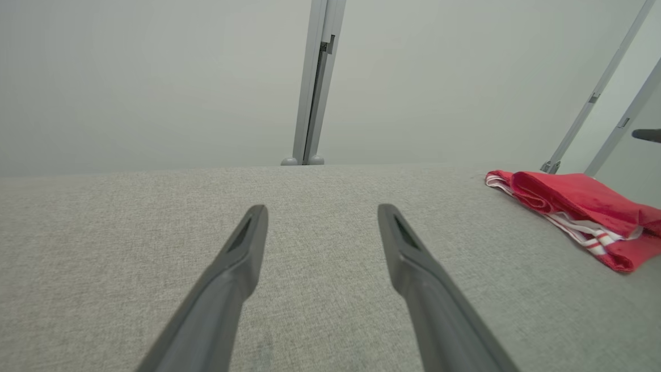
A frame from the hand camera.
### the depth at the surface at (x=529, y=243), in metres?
I'd estimate 0.273 m.

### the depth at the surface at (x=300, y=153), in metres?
I'd estimate 0.657 m.

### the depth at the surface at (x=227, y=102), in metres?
I'd estimate 0.528 m.

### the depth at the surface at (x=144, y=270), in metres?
I'd estimate 0.168 m.

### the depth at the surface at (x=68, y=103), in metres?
I'd estimate 0.426 m.

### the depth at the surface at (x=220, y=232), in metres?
I'd estimate 0.210 m.

